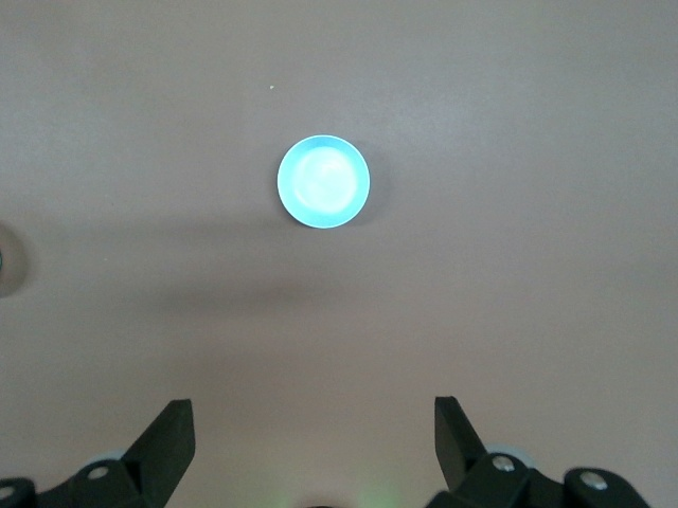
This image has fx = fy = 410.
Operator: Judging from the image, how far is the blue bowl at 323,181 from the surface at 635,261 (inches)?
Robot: 18.4 in
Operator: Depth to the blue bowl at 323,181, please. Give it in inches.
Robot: 22.1 in
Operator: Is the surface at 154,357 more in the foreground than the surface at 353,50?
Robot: nope
